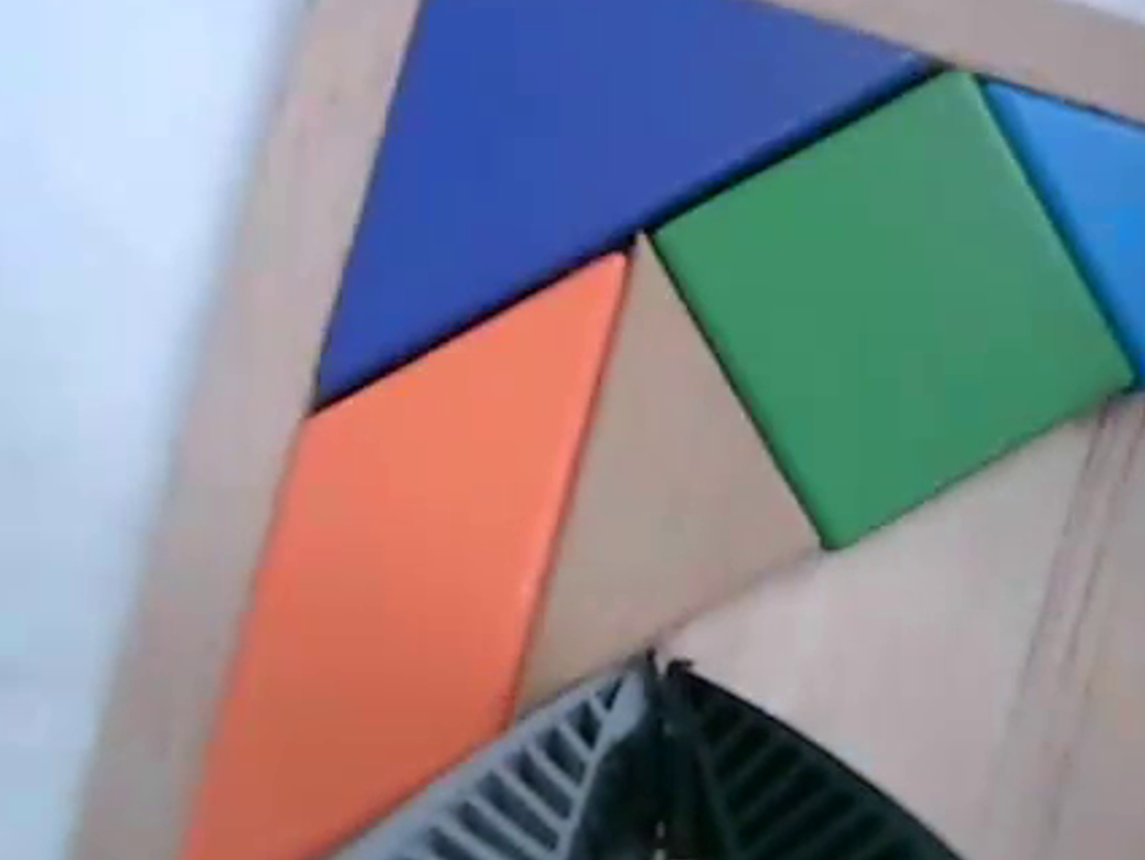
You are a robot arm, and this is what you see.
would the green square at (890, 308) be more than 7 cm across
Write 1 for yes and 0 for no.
0

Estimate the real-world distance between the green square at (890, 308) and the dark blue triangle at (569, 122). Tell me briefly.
Around 3.6 cm.

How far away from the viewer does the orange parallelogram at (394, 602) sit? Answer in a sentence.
The orange parallelogram at (394, 602) sits about 11.7 cm away.

